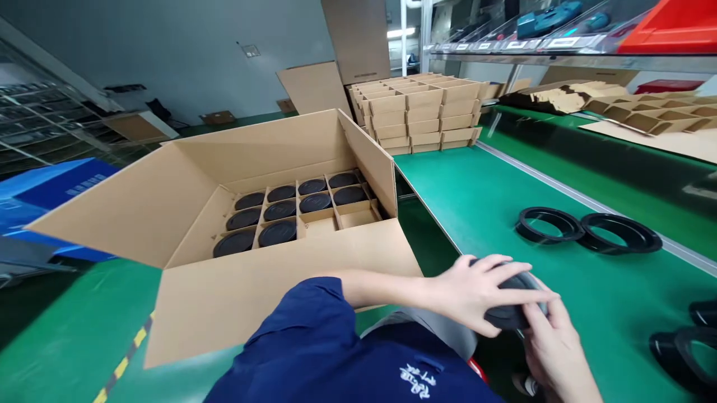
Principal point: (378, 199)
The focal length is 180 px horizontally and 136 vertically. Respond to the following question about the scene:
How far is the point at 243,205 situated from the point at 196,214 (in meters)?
0.155

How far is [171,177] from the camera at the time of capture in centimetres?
61.4

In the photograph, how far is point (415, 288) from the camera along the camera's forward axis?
26.9cm

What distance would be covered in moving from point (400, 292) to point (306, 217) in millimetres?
487

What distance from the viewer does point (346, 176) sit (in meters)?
0.785

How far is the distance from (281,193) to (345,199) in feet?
0.967

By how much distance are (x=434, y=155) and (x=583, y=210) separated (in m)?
0.543

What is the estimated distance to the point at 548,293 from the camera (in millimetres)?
245

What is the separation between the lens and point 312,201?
688 mm

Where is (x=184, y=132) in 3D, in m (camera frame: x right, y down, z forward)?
(-5.397, -2.472, 4.971)

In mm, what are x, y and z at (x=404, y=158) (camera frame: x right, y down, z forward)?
(121, -252, 825)

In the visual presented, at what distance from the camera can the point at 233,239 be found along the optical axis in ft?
1.892

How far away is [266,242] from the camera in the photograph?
21.46 inches

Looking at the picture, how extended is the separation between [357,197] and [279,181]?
39.4cm

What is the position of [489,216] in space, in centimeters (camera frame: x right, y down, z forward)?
(32.2, 6.3, 52.0)

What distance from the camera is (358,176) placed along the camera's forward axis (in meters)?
0.770

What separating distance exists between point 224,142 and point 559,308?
3.215 ft

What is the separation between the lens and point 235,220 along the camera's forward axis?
2.135 ft
